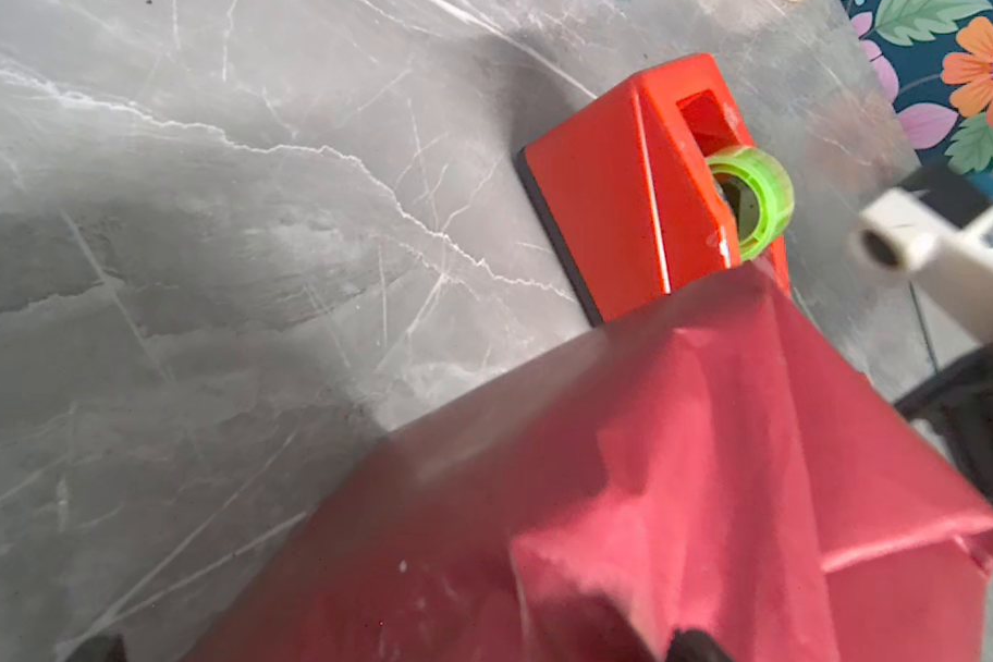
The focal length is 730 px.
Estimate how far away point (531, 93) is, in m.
0.331
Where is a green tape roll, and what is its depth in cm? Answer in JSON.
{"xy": [756, 186], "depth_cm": 26.5}
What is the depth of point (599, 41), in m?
0.377
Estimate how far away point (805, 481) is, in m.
0.113
